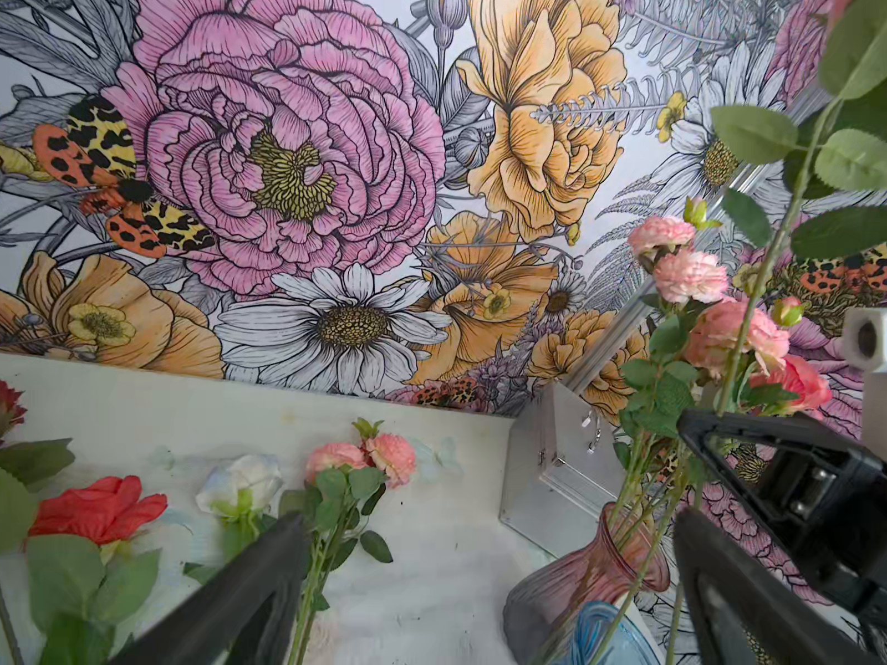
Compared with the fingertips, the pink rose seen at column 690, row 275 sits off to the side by 21 centimeters to the right.
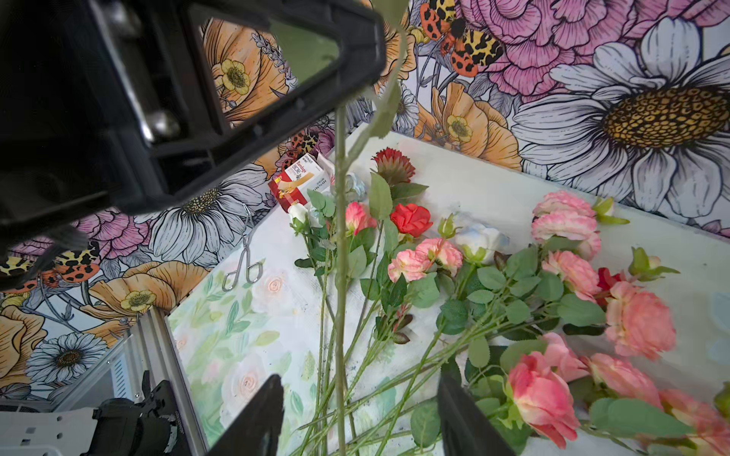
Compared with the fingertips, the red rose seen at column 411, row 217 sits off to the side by 9 centimeters to the right.
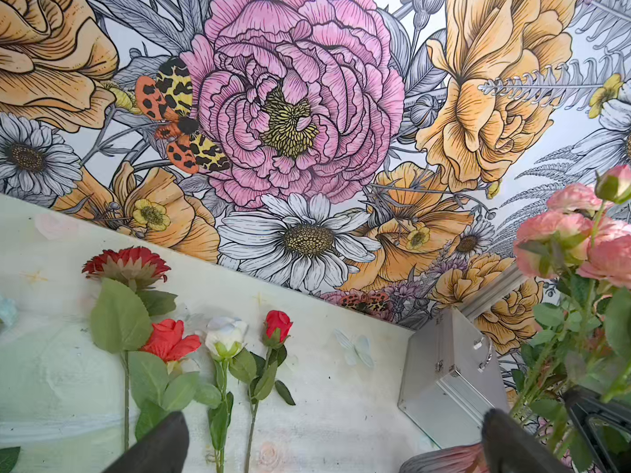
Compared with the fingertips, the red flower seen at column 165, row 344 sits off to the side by 23 centimeters to the left.
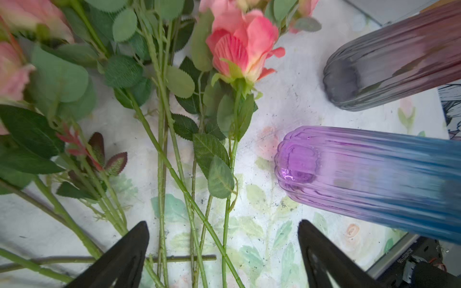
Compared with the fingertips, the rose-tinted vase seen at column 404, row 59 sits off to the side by 21 centimeters to the right.
